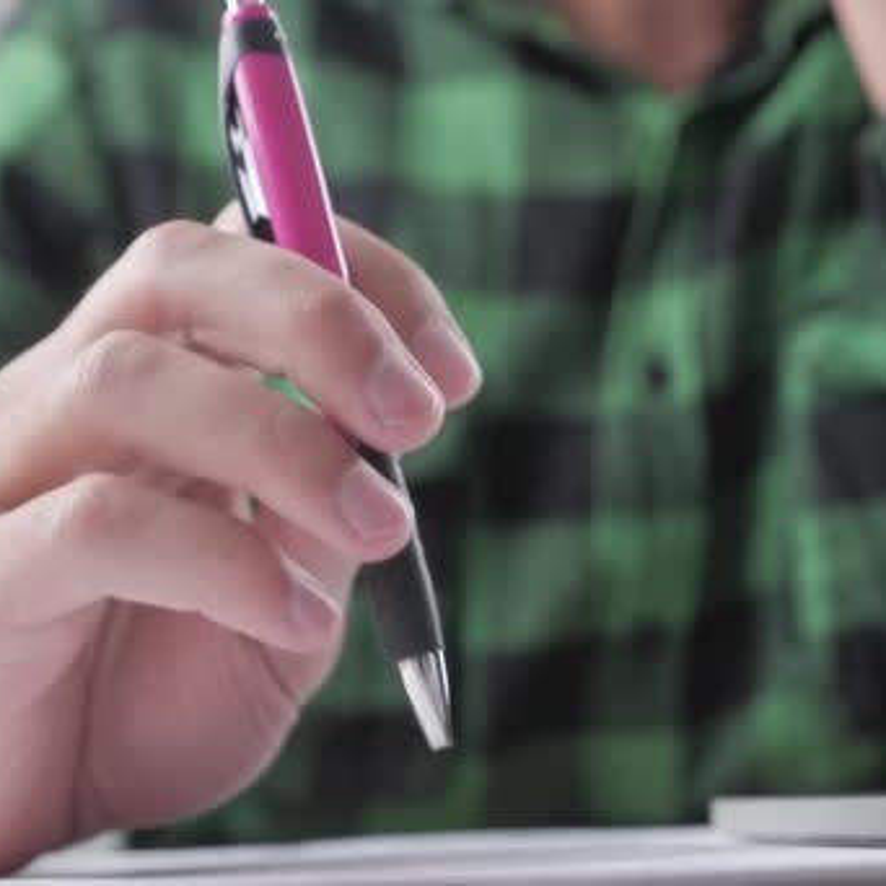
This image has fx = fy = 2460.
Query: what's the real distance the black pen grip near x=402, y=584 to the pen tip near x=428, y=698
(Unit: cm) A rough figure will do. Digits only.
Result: 2
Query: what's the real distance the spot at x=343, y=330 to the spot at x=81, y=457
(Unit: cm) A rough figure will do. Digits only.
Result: 7
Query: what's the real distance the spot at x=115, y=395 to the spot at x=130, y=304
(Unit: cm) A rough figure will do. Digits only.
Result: 2
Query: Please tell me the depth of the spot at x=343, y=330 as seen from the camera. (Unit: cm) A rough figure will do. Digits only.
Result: 41
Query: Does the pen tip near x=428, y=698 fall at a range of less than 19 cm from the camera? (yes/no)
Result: No.
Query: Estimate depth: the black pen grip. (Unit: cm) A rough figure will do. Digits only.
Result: 40
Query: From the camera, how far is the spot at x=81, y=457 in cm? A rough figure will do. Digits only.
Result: 45
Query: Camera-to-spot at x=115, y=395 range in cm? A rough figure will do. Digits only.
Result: 44
